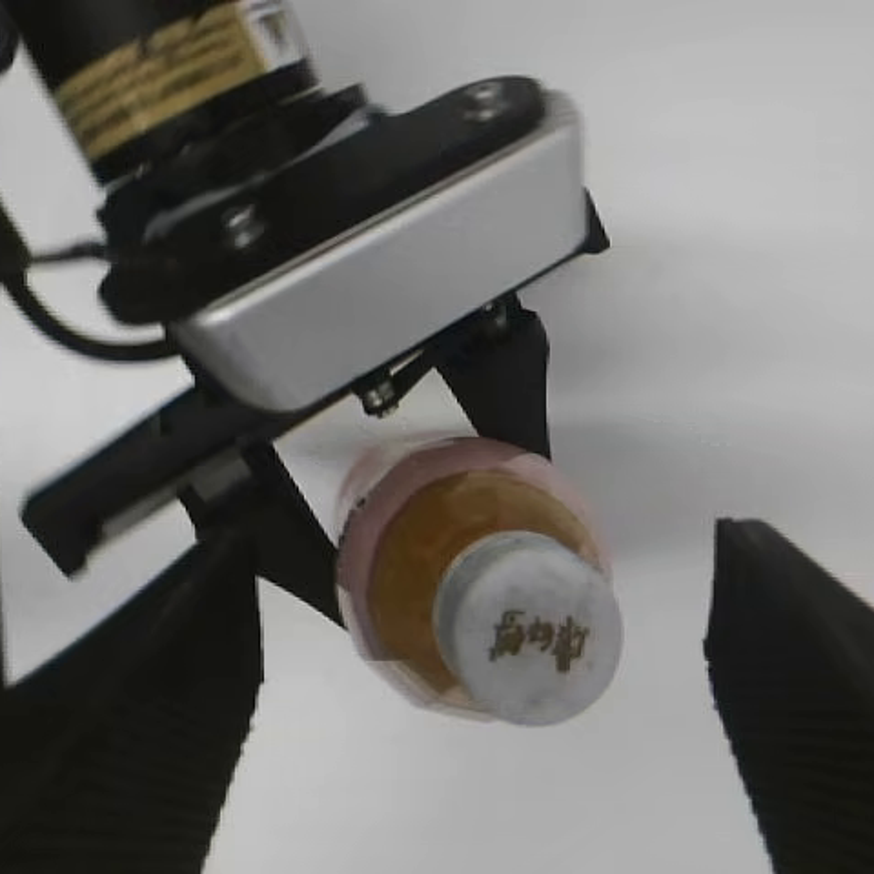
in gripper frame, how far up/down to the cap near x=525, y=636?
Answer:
down 0.9 in
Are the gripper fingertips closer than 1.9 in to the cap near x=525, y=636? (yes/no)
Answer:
yes
